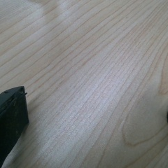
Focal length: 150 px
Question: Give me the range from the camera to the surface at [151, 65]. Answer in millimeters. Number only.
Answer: 116

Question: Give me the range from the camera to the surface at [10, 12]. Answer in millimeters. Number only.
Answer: 142

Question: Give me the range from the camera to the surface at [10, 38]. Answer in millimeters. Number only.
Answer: 127

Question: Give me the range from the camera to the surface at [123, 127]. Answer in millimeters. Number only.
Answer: 95

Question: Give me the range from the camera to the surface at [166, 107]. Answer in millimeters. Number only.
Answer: 101

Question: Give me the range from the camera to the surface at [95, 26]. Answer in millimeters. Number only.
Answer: 134

